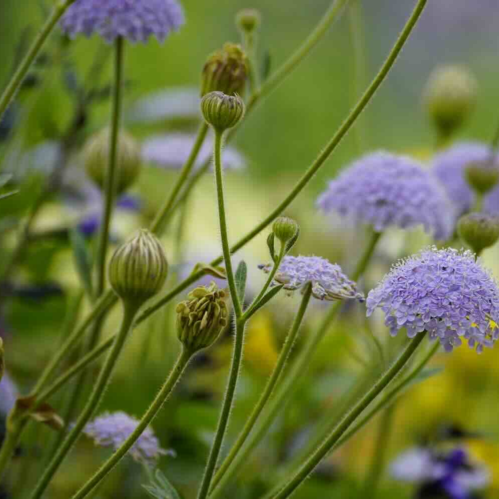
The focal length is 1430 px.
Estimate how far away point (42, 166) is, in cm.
62.4
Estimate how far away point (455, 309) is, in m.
0.39
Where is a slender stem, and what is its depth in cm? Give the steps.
Location: (290, 378)
Opposite edges: (214, 494), (380, 233)
Span in pixels = √((380 - 214)² + (494 - 233)²) = 309 px
True span ≈ 11.0 cm
Depth = focal length · true span / span in pixels = 1430 · 11.0 / 309 = 50.9 cm
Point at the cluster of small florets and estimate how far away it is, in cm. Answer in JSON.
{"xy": [442, 300], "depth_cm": 39.2}
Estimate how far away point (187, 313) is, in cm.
40.0
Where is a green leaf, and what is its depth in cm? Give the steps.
Location: (81, 260)
Opposite edges: (74, 228), (90, 297)
Span in pixels = √((90 - 74)² + (297 - 228)²) = 71 px
True span ≈ 2.2 cm
Depth = focal length · true span / span in pixels = 1430 · 2.2 / 71 = 44.3 cm
